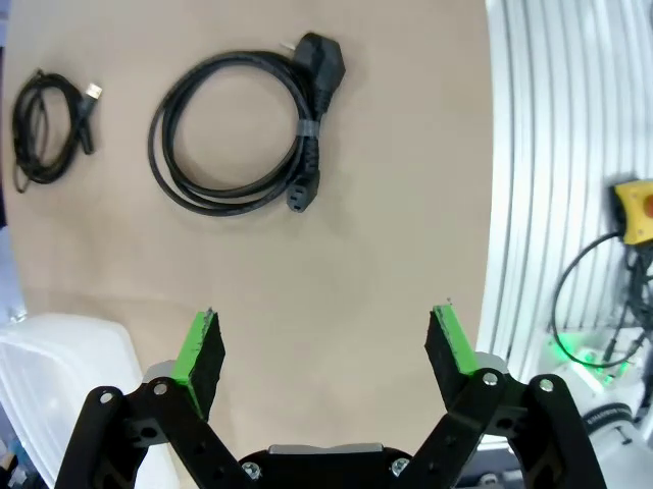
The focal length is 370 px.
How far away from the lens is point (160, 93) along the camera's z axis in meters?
0.312

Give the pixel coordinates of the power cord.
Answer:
[304,154]

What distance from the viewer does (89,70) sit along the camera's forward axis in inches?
12.34

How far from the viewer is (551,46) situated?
1.220 feet

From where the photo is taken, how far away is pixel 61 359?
276mm

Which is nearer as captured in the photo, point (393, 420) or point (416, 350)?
point (416, 350)

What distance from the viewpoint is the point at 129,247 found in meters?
0.359

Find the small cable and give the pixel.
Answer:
(81,130)

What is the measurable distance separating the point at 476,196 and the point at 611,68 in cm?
35.0

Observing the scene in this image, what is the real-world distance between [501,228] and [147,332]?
455 millimetres

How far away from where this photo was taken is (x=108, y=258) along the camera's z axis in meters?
0.367

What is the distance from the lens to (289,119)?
1.001 ft

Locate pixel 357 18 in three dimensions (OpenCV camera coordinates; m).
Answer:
(0.027, -0.199, 0.274)

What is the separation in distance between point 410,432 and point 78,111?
50.9 cm

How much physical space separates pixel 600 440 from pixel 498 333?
22.0cm

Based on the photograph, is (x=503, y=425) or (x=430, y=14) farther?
(x=430, y=14)

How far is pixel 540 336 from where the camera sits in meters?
0.478

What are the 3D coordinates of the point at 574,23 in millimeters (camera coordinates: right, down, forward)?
(343, -313, 355)
